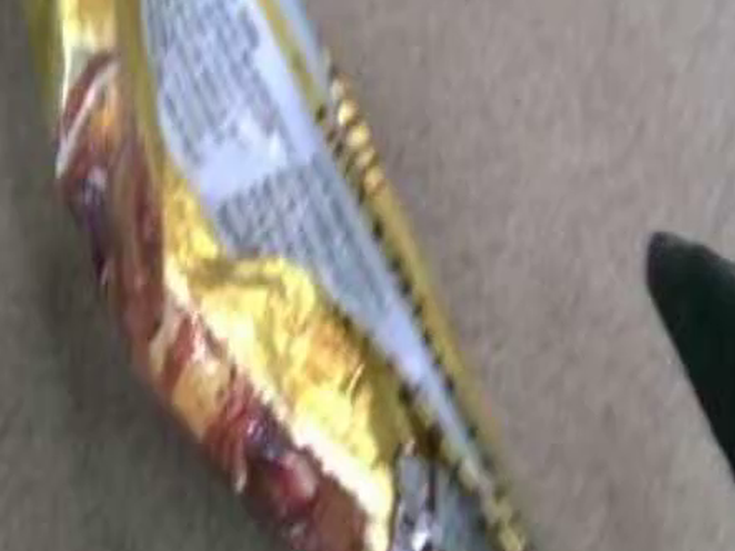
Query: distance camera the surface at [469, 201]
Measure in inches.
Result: 8.4 in.
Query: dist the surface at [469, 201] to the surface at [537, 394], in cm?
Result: 3.9 cm.
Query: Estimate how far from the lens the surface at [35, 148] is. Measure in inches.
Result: 7.0 in.
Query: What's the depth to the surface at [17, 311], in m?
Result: 0.167 m.
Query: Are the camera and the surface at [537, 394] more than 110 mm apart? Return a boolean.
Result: True
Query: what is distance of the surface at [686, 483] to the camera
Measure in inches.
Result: 8.3 in.
